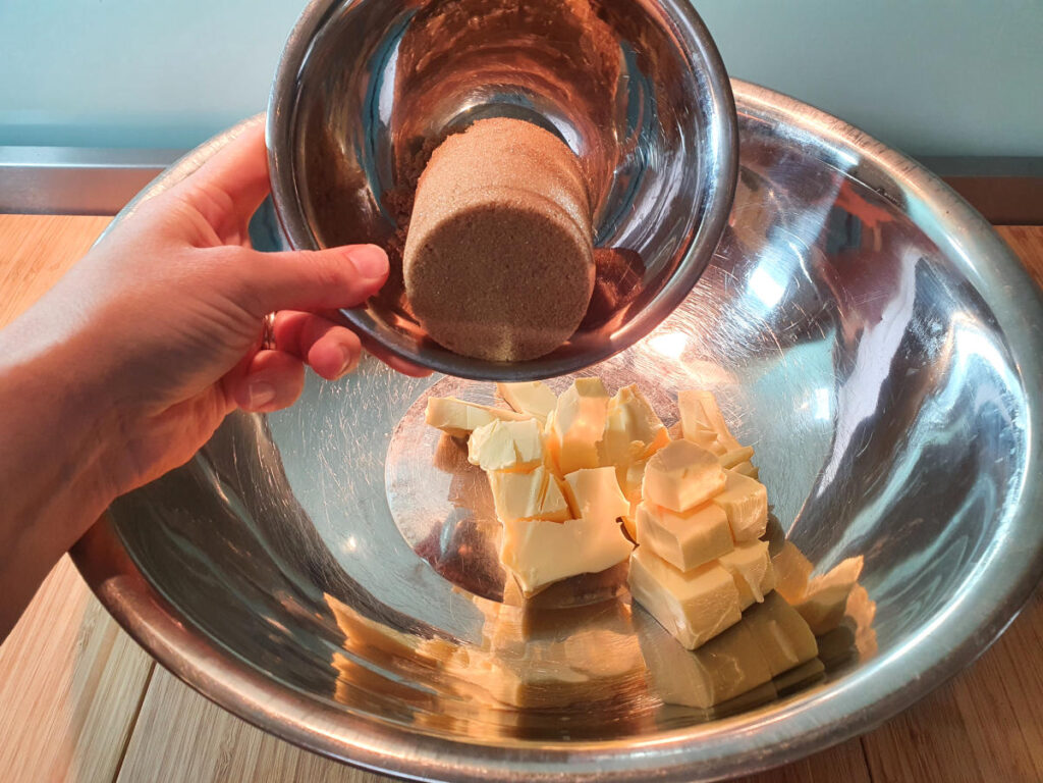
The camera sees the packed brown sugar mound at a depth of 403 millimeters.
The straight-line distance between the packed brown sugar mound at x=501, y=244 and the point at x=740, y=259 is 186 millimeters.
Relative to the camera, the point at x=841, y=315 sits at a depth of 523 millimeters.
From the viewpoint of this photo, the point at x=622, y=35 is 441 millimeters away.
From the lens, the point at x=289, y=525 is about 484 millimeters away.
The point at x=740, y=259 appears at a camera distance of 557 millimeters.
